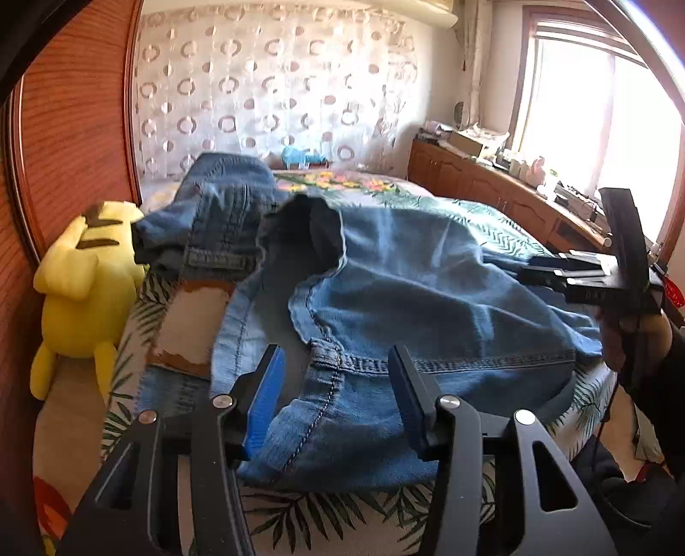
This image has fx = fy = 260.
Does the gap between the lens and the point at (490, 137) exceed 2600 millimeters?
No
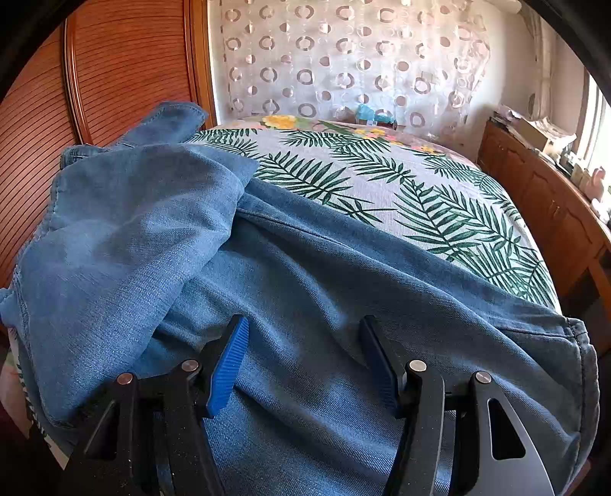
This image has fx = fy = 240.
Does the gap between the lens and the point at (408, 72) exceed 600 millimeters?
Yes
